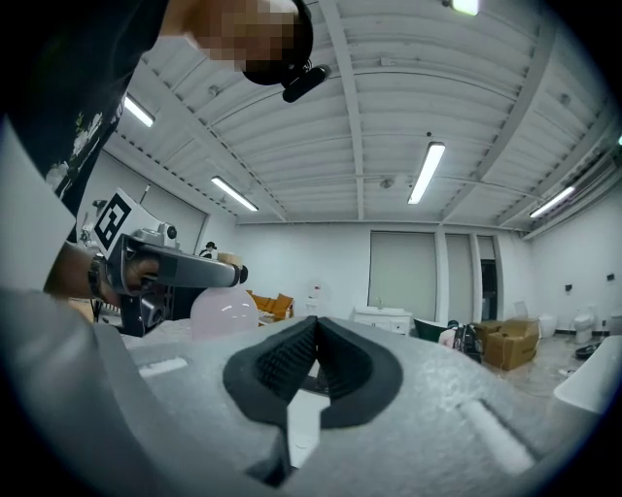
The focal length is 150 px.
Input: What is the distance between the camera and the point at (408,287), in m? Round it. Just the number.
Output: 3.0
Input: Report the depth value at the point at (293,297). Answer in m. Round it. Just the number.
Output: 3.6
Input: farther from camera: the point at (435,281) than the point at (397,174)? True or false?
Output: True
